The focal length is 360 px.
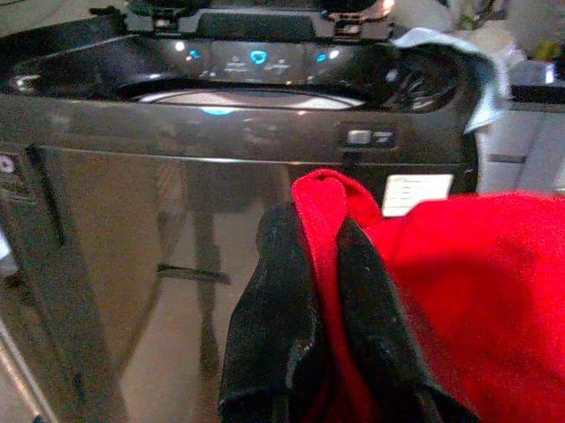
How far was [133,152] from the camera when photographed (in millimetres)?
348

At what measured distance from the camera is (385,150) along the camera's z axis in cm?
33.4

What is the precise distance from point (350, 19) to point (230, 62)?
23.2cm

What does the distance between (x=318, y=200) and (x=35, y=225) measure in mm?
437

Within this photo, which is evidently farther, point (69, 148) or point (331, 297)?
point (69, 148)

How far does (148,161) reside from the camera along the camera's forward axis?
1.164 feet

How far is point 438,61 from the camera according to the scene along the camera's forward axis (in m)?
0.386

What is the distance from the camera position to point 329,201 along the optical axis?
0.080 metres

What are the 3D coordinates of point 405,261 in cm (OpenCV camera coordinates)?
(3.3, 1.3, 9.6)

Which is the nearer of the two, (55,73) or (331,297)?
(331,297)

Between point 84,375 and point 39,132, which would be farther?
point 84,375

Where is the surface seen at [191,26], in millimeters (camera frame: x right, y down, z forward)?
(-167, -339, 650)

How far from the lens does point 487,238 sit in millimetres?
87

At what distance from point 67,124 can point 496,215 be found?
37.4 centimetres

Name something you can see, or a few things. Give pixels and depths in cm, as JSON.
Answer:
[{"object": "control panel", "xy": [257, 57], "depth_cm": 65.8}]

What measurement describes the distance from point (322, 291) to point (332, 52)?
25.32 inches

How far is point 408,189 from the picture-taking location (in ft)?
1.149

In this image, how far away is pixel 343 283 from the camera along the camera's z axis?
0.210 ft
